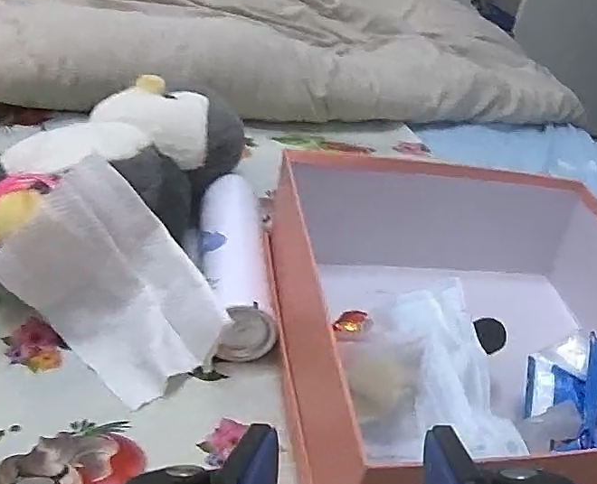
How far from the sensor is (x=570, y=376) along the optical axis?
48.4 cm

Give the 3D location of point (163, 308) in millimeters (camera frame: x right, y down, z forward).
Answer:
(-106, 51, 524)

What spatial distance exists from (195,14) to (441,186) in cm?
53.6

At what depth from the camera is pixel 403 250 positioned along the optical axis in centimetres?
65.7

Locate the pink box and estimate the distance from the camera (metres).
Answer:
[326,440], 0.381 metres

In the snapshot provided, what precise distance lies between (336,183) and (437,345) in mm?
190

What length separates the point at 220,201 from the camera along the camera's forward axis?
2.043 feet

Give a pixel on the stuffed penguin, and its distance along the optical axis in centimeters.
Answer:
(163, 141), 60.9 centimeters

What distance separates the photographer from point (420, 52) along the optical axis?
39.86 inches

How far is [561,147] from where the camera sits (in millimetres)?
1031

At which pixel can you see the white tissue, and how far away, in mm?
(123, 274), 517 mm

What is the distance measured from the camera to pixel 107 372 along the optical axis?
49.2 cm

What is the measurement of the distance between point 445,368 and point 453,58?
0.700 meters

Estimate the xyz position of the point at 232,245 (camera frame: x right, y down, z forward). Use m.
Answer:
(-0.056, 0.002, 0.566)

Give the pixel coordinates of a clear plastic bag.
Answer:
[427,362]

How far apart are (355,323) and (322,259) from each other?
0.097 meters

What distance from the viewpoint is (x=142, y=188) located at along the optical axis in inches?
21.37

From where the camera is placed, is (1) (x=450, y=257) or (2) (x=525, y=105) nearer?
(1) (x=450, y=257)

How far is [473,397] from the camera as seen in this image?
1.494 feet

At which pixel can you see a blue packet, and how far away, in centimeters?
(573,388), 47.5 centimeters

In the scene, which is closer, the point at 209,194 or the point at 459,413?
the point at 459,413

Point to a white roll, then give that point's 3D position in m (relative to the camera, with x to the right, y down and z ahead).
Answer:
(238,258), at (-0.049, 0.013, 0.550)

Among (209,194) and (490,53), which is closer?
(209,194)
